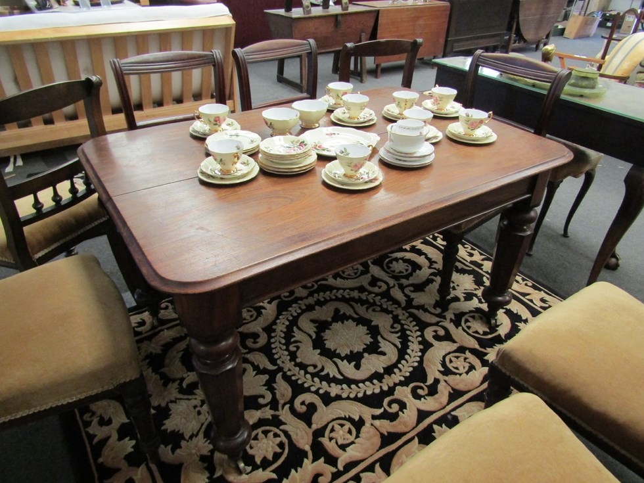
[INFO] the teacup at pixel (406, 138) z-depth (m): 1.65
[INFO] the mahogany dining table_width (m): 0.92
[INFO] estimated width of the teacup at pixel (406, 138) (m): 0.10
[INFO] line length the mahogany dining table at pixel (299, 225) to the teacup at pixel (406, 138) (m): 0.48
